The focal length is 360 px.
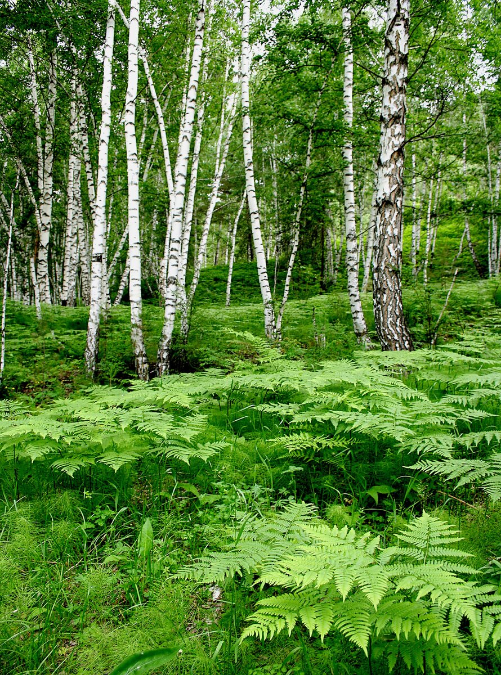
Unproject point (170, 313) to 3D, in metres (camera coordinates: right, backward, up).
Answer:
(-1.58, -7.14, 0.49)

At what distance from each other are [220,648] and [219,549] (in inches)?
22.8

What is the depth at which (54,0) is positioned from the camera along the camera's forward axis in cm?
956

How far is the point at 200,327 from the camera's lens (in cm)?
840

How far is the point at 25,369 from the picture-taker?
6.91m

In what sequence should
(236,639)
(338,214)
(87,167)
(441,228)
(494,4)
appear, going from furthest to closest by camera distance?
(441,228), (338,214), (87,167), (494,4), (236,639)

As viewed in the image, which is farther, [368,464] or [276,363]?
[276,363]

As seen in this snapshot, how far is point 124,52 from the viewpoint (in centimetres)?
1133

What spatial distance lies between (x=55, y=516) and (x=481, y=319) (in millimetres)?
8747

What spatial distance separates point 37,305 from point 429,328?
816 centimetres

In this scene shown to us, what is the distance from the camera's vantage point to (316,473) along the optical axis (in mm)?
3004

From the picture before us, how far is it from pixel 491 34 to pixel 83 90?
11.3m

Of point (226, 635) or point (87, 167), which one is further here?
point (87, 167)

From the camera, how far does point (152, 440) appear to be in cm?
318

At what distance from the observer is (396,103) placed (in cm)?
498

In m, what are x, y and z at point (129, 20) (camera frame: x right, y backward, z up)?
(-2.74, -8.15, 7.17)

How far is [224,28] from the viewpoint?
38.3 ft

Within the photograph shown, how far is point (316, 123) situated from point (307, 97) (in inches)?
34.2

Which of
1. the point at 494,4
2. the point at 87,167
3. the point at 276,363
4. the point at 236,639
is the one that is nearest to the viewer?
the point at 236,639

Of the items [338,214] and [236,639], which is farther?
[338,214]

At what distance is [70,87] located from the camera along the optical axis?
11.7 m

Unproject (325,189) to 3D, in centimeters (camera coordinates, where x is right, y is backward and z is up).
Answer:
(268, -1287, 529)

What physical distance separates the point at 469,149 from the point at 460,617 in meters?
20.8
